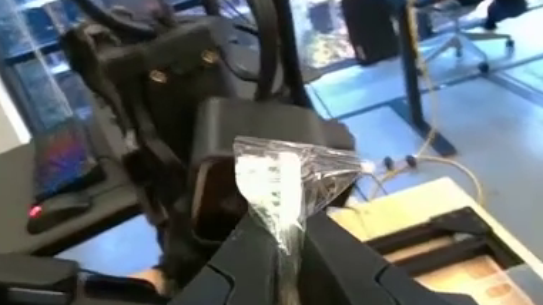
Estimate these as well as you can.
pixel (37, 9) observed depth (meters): 3.19
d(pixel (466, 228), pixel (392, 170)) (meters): 1.78
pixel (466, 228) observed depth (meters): 0.64
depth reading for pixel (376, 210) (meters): 0.75
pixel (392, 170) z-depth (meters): 2.38
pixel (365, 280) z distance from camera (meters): 0.07
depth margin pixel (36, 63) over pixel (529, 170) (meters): 1.22
